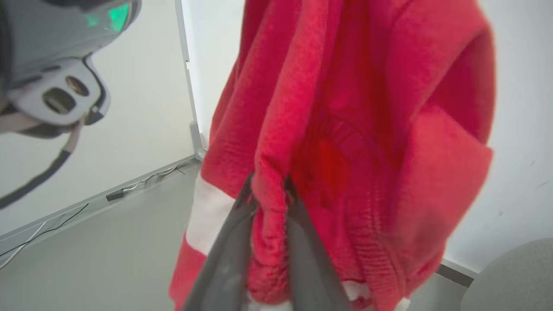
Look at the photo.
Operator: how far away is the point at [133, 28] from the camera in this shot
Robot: 667 millimetres.
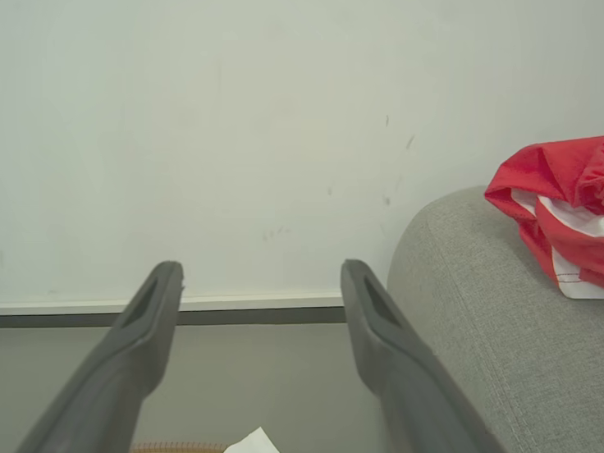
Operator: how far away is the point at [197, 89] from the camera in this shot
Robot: 593 millimetres.
